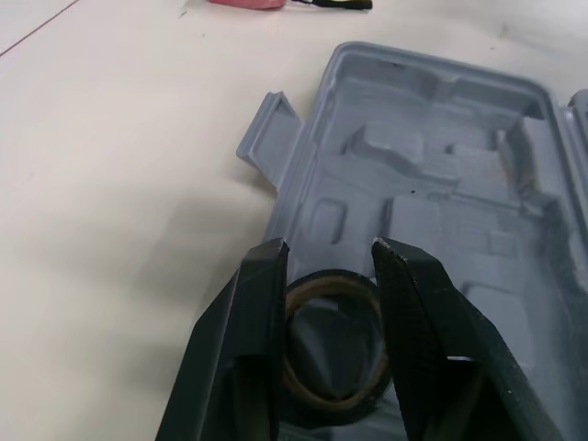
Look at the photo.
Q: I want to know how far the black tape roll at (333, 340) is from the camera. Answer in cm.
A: It's 11.5 cm away.
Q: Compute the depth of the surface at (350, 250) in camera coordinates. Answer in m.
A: 0.137 m or so.
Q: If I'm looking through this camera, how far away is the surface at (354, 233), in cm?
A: The camera is 14.2 cm from the surface at (354, 233).
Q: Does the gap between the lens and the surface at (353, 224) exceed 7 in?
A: Nope
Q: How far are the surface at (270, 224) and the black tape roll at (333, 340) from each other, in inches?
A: Looks like 1.8 in.
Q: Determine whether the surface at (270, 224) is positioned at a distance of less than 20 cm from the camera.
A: Yep
